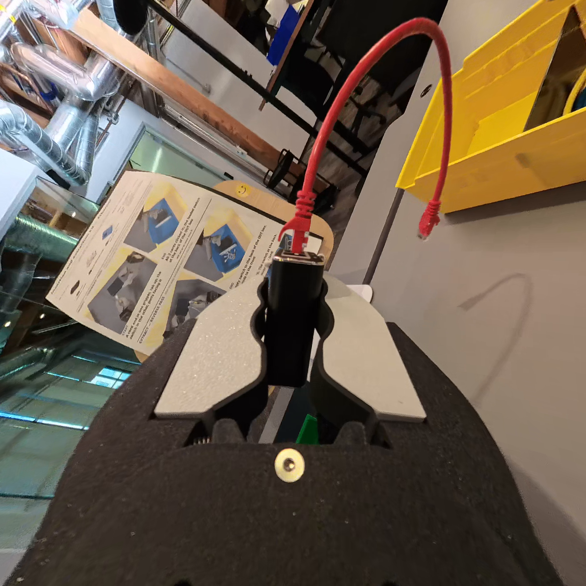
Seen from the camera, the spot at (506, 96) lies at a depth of 0.38 meters.
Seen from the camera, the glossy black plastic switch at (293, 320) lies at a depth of 0.10 meters.
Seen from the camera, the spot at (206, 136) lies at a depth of 4.19 meters.
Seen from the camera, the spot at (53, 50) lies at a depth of 2.34 meters.
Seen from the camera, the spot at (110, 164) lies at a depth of 3.31 meters.
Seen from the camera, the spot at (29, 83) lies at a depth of 2.27 meters.
